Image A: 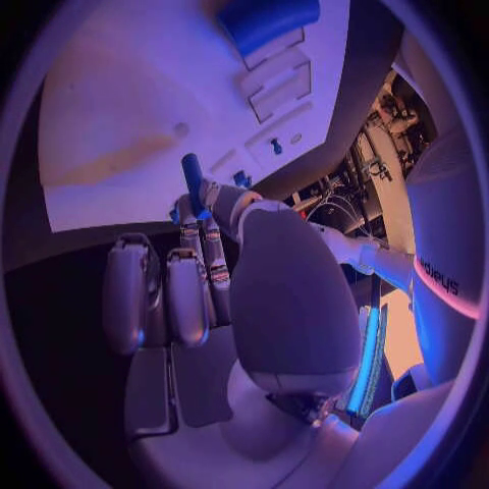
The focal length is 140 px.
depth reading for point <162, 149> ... 4.9 in
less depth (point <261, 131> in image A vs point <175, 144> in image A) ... point <175, 144> in image A
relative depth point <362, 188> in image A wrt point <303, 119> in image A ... 13.2 in
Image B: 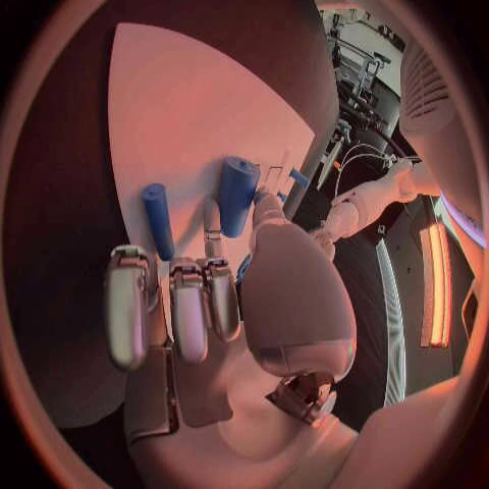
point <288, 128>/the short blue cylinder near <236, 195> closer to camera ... the short blue cylinder near <236, 195>
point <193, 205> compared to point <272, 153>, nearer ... point <193, 205>
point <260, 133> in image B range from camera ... 5.1 in
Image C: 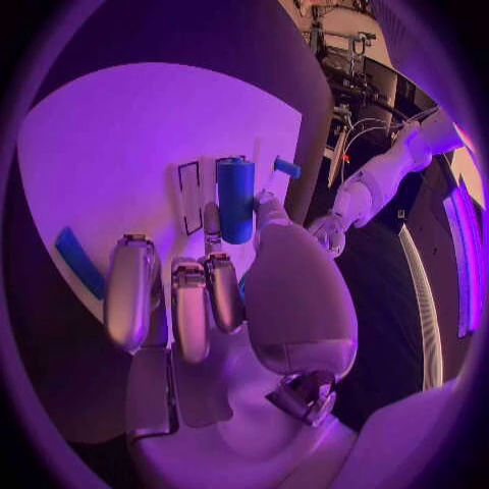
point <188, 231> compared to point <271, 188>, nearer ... point <188, 231>
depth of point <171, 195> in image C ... 4.4 in
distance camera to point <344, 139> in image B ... 44.3 in
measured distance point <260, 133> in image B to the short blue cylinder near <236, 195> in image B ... 2.7 in
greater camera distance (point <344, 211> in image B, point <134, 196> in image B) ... point <344, 211> in image B
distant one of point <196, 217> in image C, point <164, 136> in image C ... point <196, 217> in image C
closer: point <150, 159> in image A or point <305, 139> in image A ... point <150, 159> in image A
